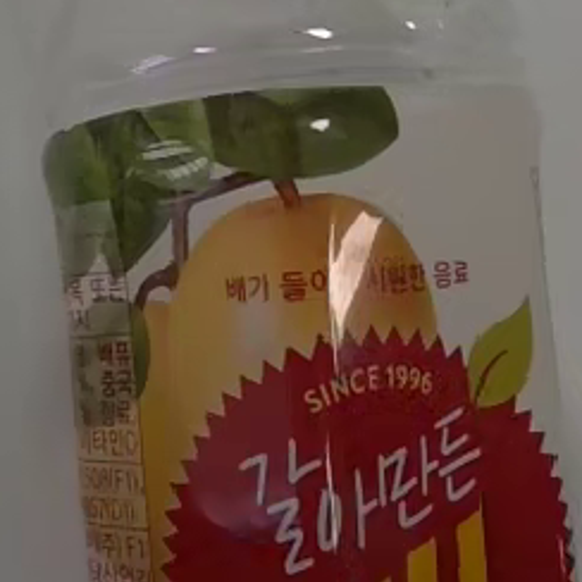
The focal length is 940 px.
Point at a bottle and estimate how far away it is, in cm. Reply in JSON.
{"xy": [289, 170], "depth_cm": 10.0}
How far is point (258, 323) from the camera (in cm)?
10.0
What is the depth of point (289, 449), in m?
0.099
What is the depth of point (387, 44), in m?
0.105
